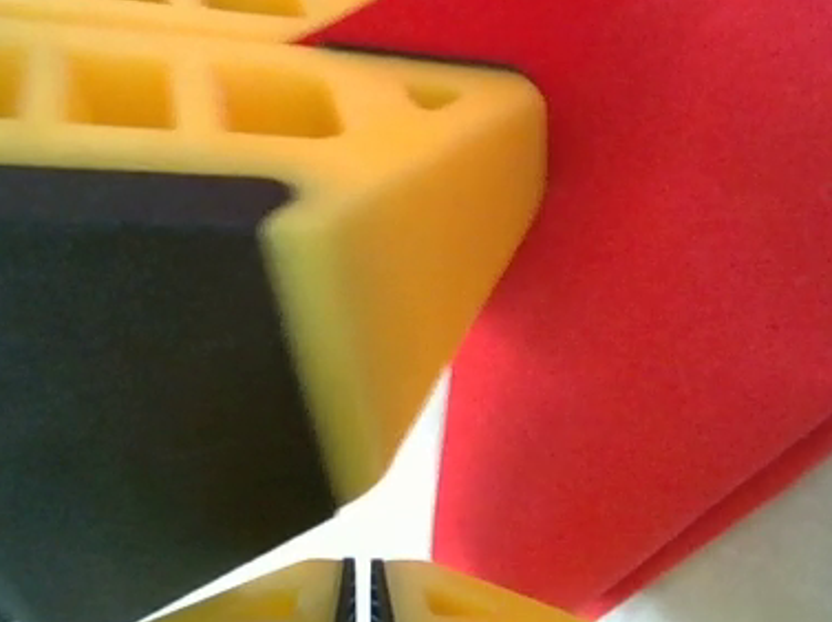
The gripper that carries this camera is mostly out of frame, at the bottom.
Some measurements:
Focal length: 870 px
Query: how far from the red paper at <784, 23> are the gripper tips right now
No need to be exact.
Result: about 7 centimeters
